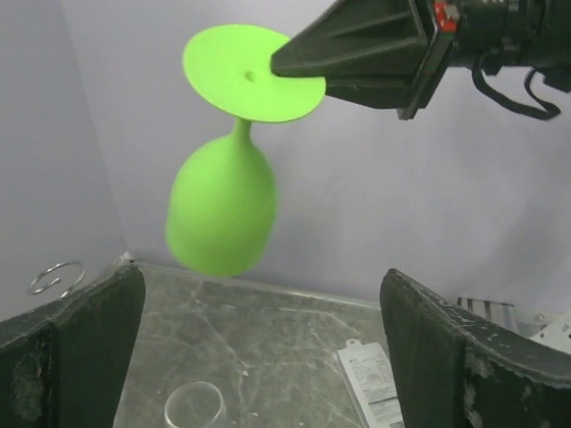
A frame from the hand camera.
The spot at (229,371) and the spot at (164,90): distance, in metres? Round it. 0.48 m
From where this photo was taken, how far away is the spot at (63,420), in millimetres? 92 mm
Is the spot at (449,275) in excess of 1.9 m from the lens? No
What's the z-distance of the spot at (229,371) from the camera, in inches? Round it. 27 in
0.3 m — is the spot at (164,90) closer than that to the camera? No
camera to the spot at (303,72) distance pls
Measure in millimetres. 234 mm
